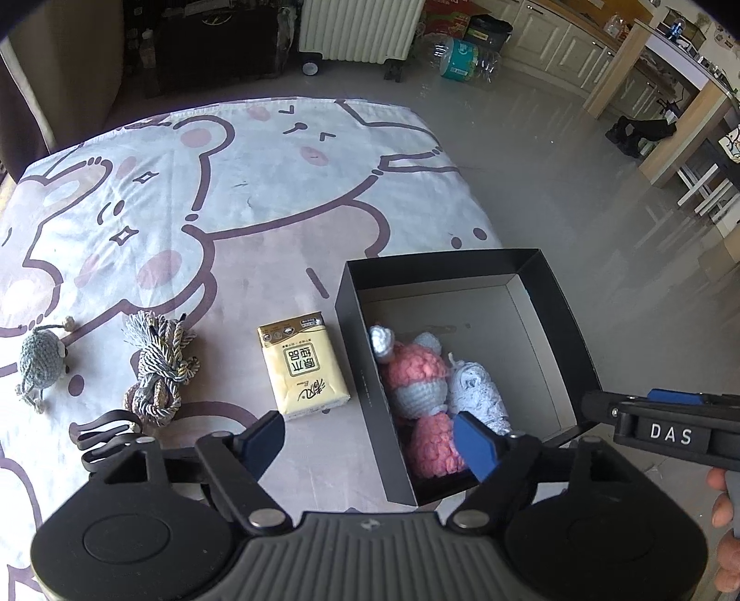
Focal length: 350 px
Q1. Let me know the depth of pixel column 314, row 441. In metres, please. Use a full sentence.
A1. The camera is separated from pixel column 314, row 441 by 0.263 m.

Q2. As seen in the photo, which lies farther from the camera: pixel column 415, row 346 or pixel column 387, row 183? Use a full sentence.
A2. Of pixel column 415, row 346 and pixel column 387, row 183, the one farther from the camera is pixel column 387, row 183.

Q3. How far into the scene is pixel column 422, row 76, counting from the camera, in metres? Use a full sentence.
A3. From the lens, pixel column 422, row 76 is about 0.969 m away.

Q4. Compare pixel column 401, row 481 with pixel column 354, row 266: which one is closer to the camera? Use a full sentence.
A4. Between pixel column 401, row 481 and pixel column 354, row 266, the one more in the foreground is pixel column 401, row 481.

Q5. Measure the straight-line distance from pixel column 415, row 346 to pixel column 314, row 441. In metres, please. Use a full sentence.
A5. Pixel column 415, row 346 and pixel column 314, row 441 sit about 0.109 m from each other.

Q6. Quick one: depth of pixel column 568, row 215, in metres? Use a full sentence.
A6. Along the camera's viewing axis, pixel column 568, row 215 is 0.775 m out.

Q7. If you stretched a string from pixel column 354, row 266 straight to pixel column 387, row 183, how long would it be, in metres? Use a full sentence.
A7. Pixel column 354, row 266 and pixel column 387, row 183 sit about 0.201 m from each other.

